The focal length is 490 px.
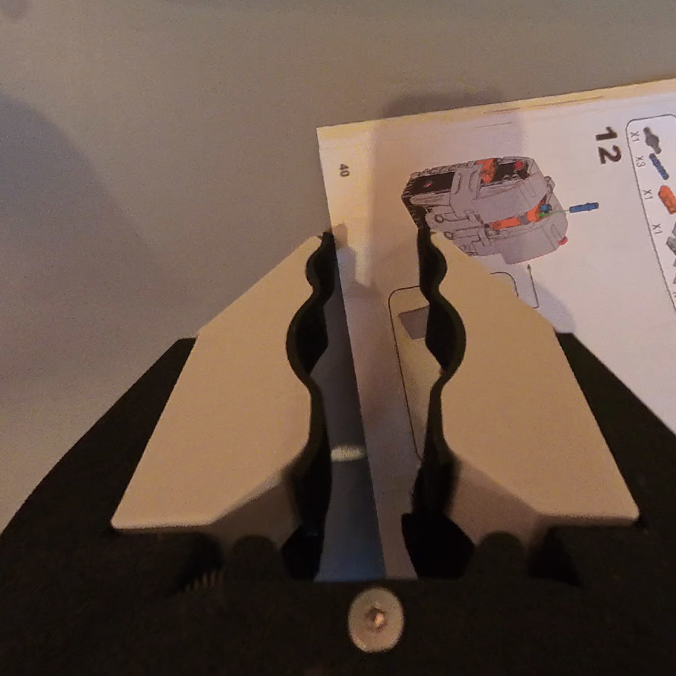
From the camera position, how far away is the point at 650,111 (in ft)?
0.472

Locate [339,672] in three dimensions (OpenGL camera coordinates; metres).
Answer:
(0.001, -0.031, -0.051)

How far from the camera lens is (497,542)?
0.062m

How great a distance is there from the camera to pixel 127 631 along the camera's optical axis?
5.6 cm

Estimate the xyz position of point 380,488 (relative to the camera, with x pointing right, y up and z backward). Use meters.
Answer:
(0.015, -0.044, -0.153)

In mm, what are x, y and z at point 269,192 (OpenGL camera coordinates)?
(-21, 48, -155)

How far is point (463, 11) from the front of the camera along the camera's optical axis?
0.489 feet

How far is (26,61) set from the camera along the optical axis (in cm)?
15.8

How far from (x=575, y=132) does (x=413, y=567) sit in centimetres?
14.7

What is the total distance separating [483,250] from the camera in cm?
14.8

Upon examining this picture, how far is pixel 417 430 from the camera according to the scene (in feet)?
0.491

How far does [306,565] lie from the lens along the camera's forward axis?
0.509 ft

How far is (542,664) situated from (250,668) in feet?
0.092

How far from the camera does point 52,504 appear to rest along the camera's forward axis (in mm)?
73
